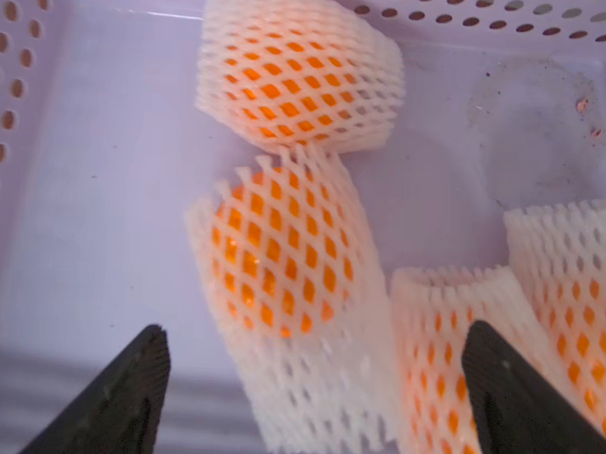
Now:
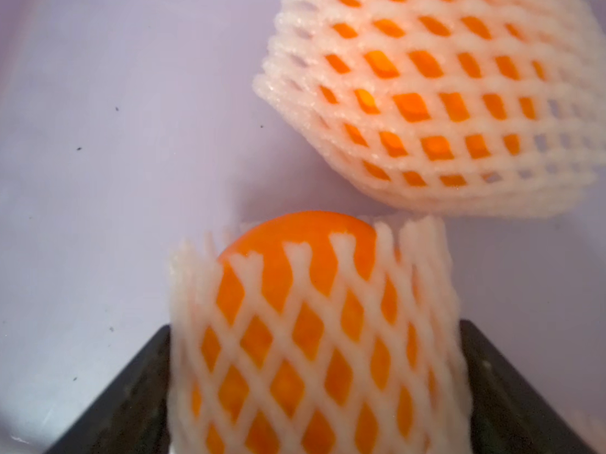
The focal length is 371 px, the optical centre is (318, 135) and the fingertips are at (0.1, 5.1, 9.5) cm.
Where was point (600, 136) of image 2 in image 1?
[387, 89]
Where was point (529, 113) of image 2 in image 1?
[333, 82]
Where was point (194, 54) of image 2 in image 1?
[158, 98]
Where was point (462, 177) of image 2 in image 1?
[309, 122]
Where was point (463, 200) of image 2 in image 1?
[316, 137]
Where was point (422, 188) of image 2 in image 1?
[292, 135]
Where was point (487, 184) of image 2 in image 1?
[324, 125]
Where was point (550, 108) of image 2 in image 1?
[346, 78]
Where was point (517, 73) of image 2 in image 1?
[321, 64]
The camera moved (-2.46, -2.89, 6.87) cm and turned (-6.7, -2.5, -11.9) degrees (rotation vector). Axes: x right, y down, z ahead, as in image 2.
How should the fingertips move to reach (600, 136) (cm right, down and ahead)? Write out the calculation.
Match in image 1: (387, 89)
Lens distortion: small
Without the rotation = (387, 89) rotated by (6.7, 2.5, 11.9) degrees = (418, 61)
Disparity in x = 418 - 600 = -182 px
Pixels from centre = 418 - 318 = 100 px
Depth = (focal length * move right - pixels from centre * move ahead) / disparity = (371 * (-2.46) - 100 * 6.87) / (-182) = (-912.66 - 687) / (-182) = -1599.66 / (-182) = 8.8 cm
Right of the camera = (x - centre x) * depth / focal length = (600 - 318) * 8.8 / 371 = 6.7 cm
Down from the camera = (y - centre y) * depth / focal length = (136 - 135) * 8.8 / 371 = 0.0 cm
Offset = (right, down, depth) - fingertips = (6.7, 0.0, 8.8) - (0.1, 5.1, 9.5) = (6.6, -5.1, -0.7) cm
Is that point where the fingertips would close? no
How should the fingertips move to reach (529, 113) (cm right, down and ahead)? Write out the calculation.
Match in image 1: (333, 82)
Lens distortion: small
Without the rotation = (333, 82) rotated by (6.7, 2.5, 11.9) degrees = (365, 43)
Disparity in x = 365 - 529 = -164 px
Pixels from centre = 365 - 318 = 47 px
Depth = (focal length * move right - pixels from centre * move ahead) / disparity = (371 * (-2.46) - 47 * 6.87) / (-164) = (-912.66 - 322.89) / (-164) = -1235.55 / (-164) = 7.5 cm
Right of the camera = (x - centre x) * depth / focal length = (529 - 318) * 7.5 / 371 = 4.3 cm
Down from the camera = (y - centre y) * depth / focal length = (113 - 135) * 7.5 / 371 = -0.4 cm
Offset = (right, down, depth) - fingertips = (4.3, -0.4, 7.5) - (0.1, 5.1, 9.5) = (4.2, -5.5, -2.0) cm
Is that point where the fingertips would close? no
